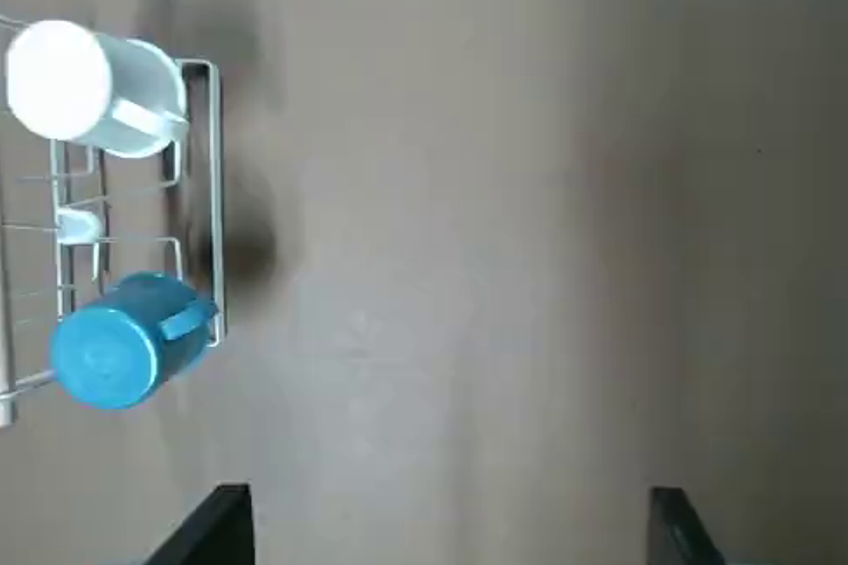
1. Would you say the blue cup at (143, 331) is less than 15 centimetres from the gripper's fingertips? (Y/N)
N
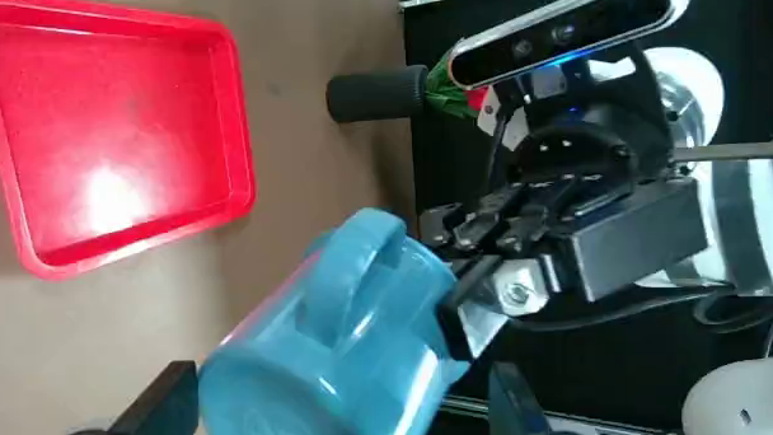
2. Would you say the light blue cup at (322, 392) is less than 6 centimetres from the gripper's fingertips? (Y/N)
Y
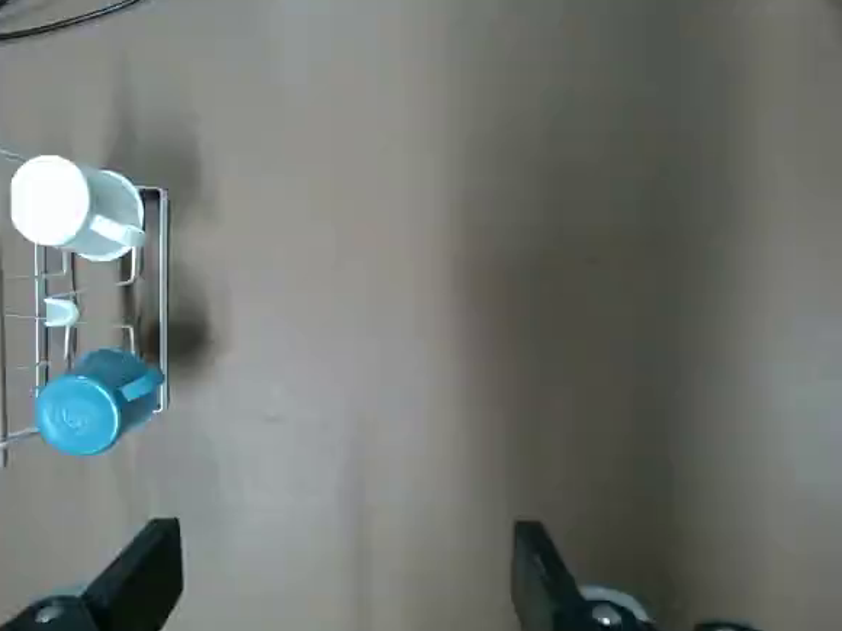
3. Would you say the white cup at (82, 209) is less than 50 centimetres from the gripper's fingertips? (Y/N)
Y
